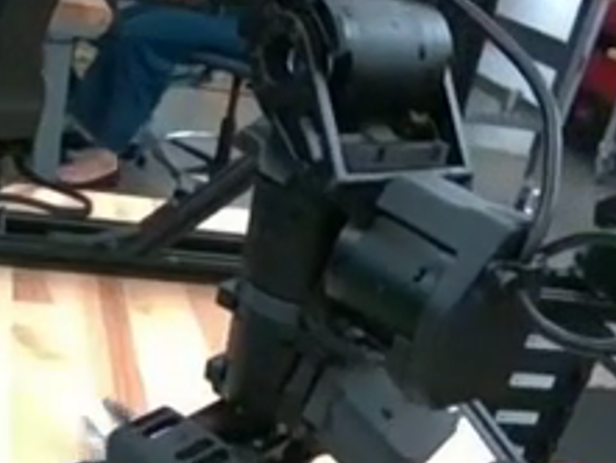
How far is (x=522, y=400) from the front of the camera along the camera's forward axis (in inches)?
34.68

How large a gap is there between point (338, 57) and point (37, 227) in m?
0.46

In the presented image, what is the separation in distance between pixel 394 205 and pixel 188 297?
1.307 ft

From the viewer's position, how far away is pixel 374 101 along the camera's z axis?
35.9cm

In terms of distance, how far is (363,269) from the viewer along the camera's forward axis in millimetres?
338

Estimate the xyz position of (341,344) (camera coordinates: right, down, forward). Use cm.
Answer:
(1.2, 4.4, 35.2)

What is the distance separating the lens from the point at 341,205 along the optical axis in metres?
0.35

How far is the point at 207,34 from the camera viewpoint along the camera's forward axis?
215.6 centimetres

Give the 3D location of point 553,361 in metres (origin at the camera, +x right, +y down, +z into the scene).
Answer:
(0.229, 0.124, 0.870)

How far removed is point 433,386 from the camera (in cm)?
32.6

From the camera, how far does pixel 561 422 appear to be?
90.4 cm

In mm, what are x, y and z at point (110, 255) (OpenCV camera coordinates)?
(-160, 19, 721)

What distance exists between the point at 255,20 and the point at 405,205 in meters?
0.10

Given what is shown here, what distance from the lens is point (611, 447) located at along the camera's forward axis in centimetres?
235.9

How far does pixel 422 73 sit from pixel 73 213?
0.46 metres

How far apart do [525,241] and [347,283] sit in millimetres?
65

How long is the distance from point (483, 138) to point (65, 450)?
3756mm

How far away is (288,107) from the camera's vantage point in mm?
349
